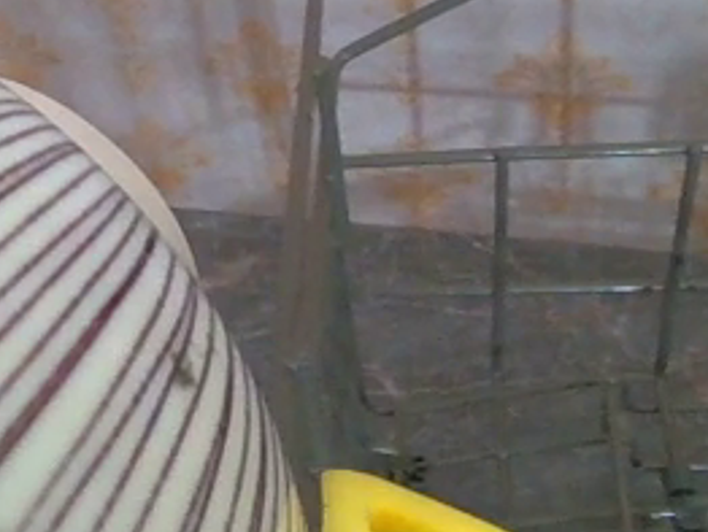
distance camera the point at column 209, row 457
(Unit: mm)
Approximately 65 millimetres.
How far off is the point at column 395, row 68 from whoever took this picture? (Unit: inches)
19 inches from the camera.
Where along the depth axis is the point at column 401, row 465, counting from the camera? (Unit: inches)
Approximately 18 inches.
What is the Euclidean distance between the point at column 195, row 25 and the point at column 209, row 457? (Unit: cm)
My estimate is 46 centimetres.
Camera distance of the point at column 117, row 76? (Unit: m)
About 0.53 metres.
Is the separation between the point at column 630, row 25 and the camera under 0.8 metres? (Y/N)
Y.
